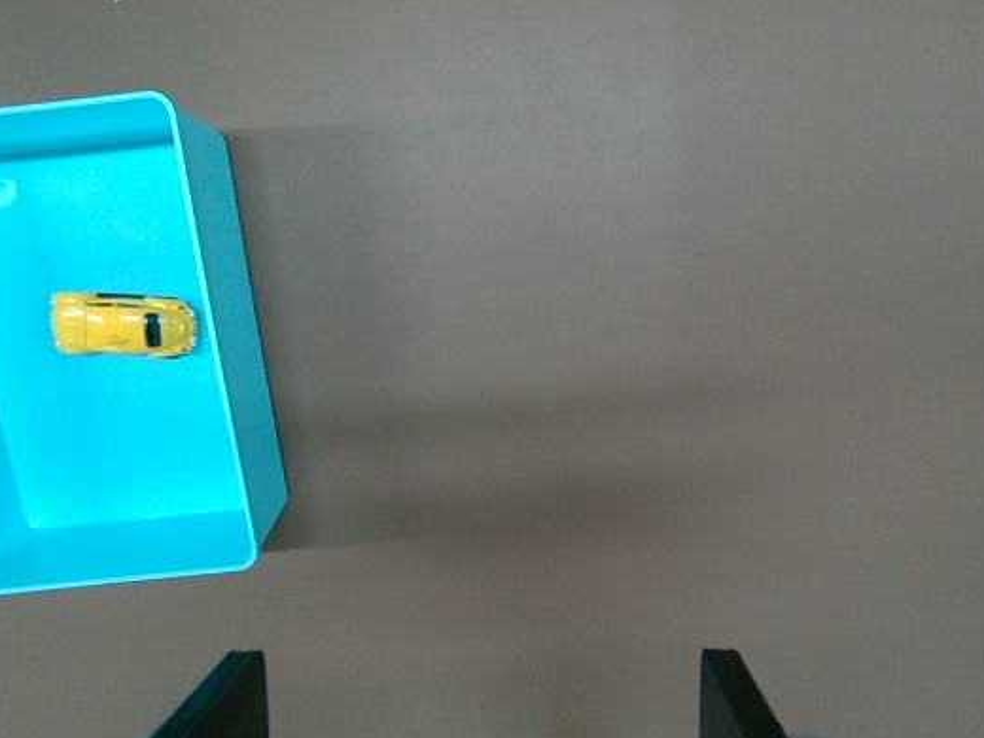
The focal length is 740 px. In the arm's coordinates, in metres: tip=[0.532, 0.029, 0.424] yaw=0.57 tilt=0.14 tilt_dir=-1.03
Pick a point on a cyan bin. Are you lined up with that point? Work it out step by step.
Cyan bin: pixel (245, 356)
Spot straight below the gripper: (520, 340)
Error right in the image ≈ -0.201 m
Error up in the image ≈ 0.000 m
Image right, in the arm's axes = (cos(yaw), sin(yaw)) = (cos(0.57), sin(0.57)) = (0.842, 0.540)
Image up, in the arm's axes = (-sin(yaw), cos(yaw)) = (-0.540, 0.842)
Move = error right * image right + error up * image up = -0.201 * (0.842, 0.540) + 0.000 * (-0.540, 0.842) = (-0.169, -0.109) m
New position = tip + move = (0.532, 0.029) + (-0.169, -0.109) = (0.363, -0.080) m
Distance to move = sqrt((-0.169)^2 + (-0.109)^2) = 0.201 m
Lined up (within 0.02 m)? 0.201 >= 0.02, so no
